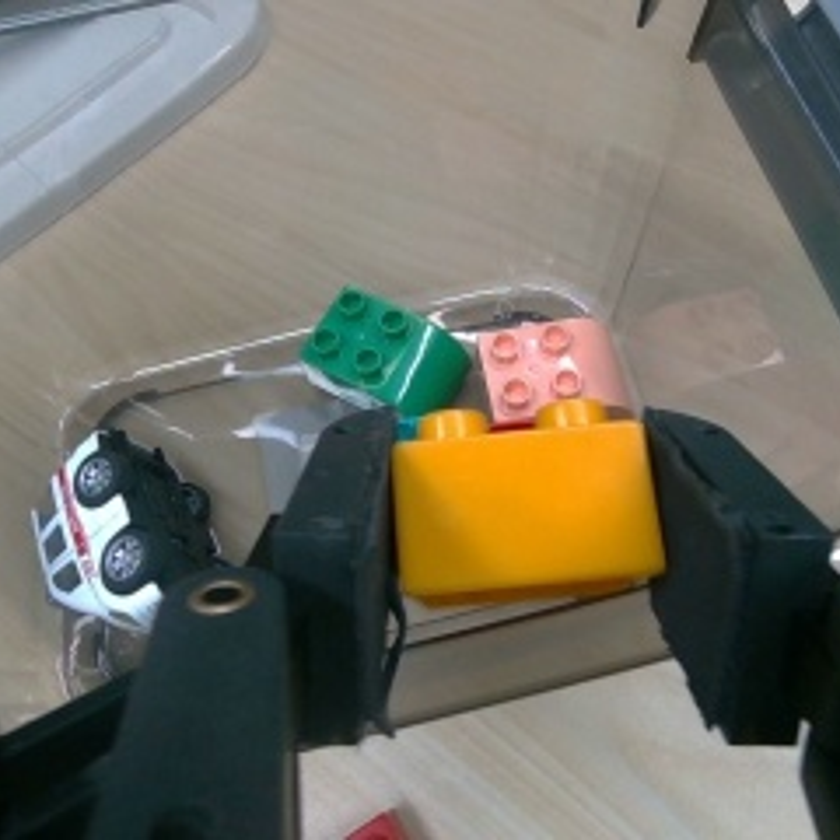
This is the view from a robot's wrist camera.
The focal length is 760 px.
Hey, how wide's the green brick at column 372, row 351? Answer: 2.9cm
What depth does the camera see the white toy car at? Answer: 20.2cm
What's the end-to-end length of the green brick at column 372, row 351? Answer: 5.1cm
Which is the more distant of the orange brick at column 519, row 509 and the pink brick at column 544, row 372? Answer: the pink brick
